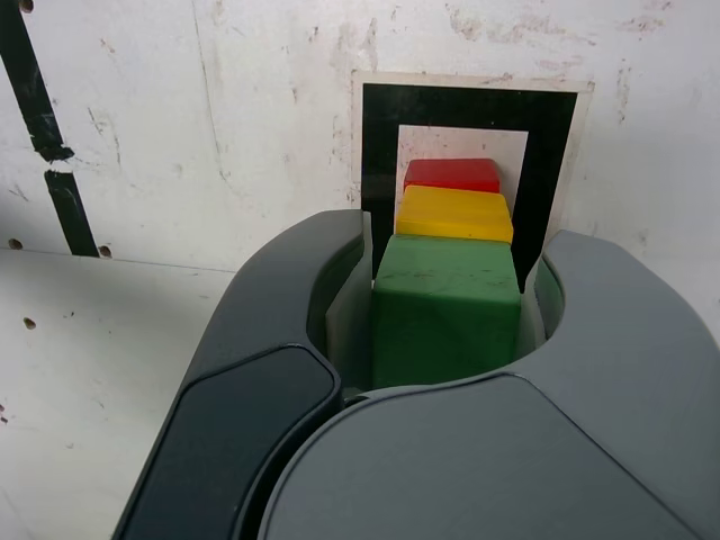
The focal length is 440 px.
Between point (434, 118) and point (208, 190), the object deeper in the scene is point (208, 190).
The z-distance from the camera to point (178, 232) is twenty-six centimetres.
In this image, the depth of point (272, 27) is roughly twenty centimetres.
From where the picture was taken, point (218, 204) is about twenty-five centimetres away.
The estimated depth of point (57, 258) from the camera is twenty-nine centimetres.
The straight-line distance between point (434, 118) and point (208, 190) is thirteen centimetres.
Point (57, 258) lies at a distance from point (614, 221) of about thirty-three centimetres.
The range from the camera to point (614, 221) is twenty-one centimetres.
